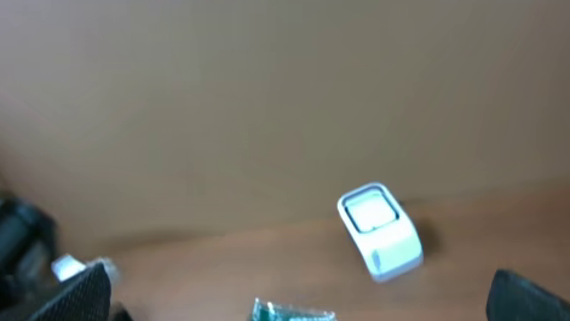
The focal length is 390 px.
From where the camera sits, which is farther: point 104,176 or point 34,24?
point 104,176

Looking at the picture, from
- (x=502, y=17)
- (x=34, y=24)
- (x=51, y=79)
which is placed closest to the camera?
(x=502, y=17)

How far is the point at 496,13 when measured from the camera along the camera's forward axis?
1.760 feet

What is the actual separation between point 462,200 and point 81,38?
76.0 centimetres

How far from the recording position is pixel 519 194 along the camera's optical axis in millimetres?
640

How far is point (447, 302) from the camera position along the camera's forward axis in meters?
0.51

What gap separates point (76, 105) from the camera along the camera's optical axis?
82.6 centimetres

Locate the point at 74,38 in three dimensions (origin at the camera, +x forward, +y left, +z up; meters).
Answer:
(0.741, 0.397, 0.232)

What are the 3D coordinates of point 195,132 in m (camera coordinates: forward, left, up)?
(0.780, 0.176, 0.056)

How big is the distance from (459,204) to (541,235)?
5.79 inches

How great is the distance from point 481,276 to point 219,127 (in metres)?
0.51

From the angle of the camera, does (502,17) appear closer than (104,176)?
Yes

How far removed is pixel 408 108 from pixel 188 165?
1.496 feet

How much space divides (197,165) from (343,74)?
14.21 inches

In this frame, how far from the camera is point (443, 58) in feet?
1.92

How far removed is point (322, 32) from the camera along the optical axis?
615 mm

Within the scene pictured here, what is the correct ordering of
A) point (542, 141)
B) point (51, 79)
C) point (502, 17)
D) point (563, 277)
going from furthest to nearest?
point (51, 79) → point (542, 141) → point (502, 17) → point (563, 277)

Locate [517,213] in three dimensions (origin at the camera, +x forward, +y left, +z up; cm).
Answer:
(60.5, -36.6, -8.4)

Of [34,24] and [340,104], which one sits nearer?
[340,104]

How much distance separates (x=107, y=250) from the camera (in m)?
1.04

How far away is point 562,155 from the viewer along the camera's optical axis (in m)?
0.61

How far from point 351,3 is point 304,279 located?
0.45 m

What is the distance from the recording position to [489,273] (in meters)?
0.53
